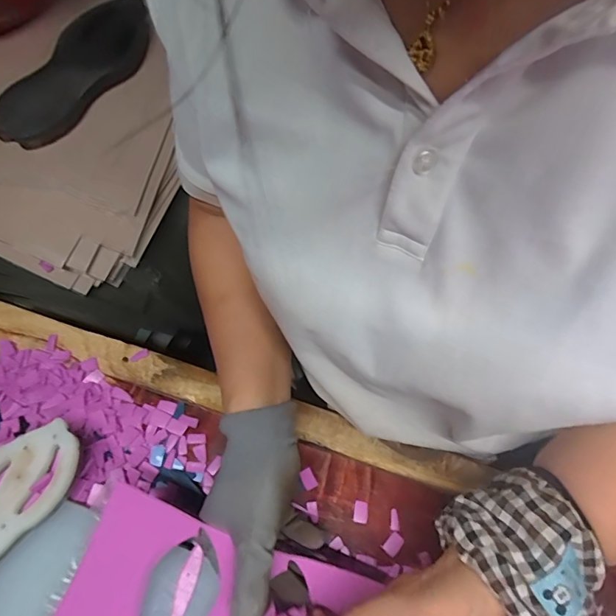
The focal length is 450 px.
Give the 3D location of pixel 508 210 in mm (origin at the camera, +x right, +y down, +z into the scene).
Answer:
(85, -41, 192)

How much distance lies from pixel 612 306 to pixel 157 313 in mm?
637

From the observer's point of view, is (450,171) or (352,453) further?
(352,453)

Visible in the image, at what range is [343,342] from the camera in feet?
0.876

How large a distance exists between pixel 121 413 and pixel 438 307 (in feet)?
1.044

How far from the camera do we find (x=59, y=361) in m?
0.441

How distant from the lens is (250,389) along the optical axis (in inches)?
13.29

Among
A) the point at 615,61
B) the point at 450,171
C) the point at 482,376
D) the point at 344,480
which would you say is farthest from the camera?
the point at 344,480

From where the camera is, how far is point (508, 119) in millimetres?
177

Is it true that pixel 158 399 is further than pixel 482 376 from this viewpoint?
Yes

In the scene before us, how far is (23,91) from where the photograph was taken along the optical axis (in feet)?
1.939

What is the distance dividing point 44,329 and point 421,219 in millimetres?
402

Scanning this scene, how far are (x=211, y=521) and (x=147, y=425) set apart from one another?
0.139 metres

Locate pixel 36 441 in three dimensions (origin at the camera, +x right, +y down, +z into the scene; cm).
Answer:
(-20.9, 10.3, 35.4)

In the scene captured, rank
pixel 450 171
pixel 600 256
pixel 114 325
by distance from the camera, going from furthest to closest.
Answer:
pixel 114 325 → pixel 450 171 → pixel 600 256

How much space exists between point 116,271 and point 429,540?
18.91 inches

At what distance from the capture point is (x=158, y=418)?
0.423m

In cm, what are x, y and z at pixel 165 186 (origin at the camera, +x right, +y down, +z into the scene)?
(-19.6, -16.8, 63.5)

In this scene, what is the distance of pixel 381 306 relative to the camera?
247 millimetres

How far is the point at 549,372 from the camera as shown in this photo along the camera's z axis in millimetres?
208

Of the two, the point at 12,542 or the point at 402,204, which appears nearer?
the point at 402,204

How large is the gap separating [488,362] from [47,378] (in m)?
0.393

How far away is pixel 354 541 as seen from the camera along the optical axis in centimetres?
37.9
